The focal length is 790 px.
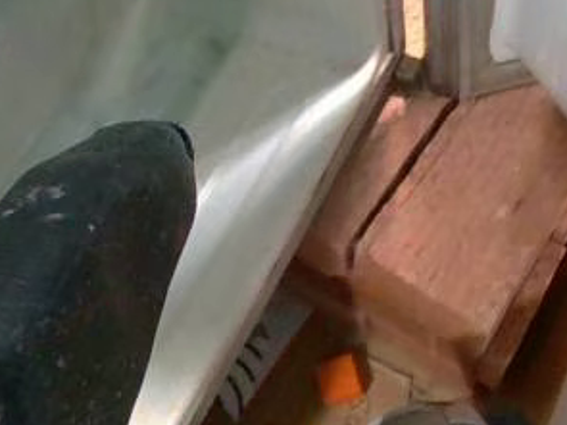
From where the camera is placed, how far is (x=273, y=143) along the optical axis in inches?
16.58

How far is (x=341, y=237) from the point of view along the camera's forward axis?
0.456 meters

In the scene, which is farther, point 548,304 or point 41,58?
point 548,304

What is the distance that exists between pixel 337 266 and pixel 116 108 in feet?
0.534

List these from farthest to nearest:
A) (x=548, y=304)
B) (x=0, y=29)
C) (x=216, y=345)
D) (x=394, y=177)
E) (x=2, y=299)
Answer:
(x=548, y=304) → (x=394, y=177) → (x=216, y=345) → (x=0, y=29) → (x=2, y=299)

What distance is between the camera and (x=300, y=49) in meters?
0.439

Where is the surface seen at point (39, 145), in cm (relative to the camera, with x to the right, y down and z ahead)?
(-10.7, -3.1, 36.1)

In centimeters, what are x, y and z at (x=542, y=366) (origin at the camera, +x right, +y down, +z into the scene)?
(18.0, 10.7, 54.3)

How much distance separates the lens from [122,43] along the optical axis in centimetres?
37.9

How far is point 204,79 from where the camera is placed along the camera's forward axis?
0.437m

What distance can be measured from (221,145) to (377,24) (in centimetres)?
10.7

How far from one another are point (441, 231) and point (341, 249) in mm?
58

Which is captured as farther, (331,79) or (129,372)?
(331,79)

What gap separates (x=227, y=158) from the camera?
1.374 feet

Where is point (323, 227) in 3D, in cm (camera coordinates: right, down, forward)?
(2.4, 0.8, 45.9)

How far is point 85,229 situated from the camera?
0.238 ft

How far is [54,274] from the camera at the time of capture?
0.068 metres

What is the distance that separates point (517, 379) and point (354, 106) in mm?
245

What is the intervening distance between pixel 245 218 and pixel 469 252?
0.436 ft

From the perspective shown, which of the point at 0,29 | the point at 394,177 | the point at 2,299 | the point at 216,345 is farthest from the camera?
the point at 394,177

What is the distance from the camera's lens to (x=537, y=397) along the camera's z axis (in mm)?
533

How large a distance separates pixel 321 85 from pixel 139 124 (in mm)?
342

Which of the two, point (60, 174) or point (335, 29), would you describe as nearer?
point (60, 174)
